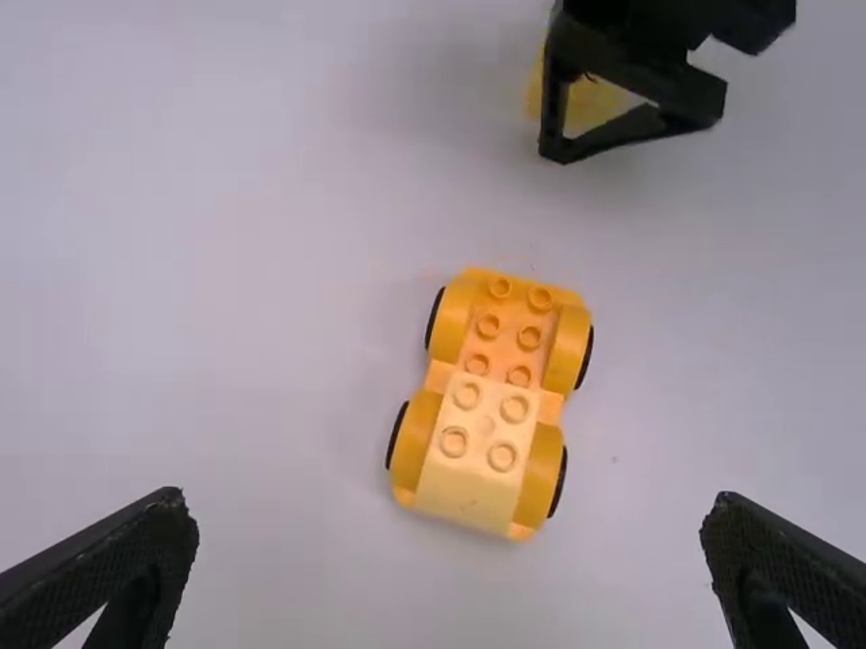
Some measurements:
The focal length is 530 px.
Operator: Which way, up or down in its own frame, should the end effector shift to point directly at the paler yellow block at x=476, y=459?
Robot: down
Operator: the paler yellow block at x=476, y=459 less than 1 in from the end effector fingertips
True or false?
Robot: false
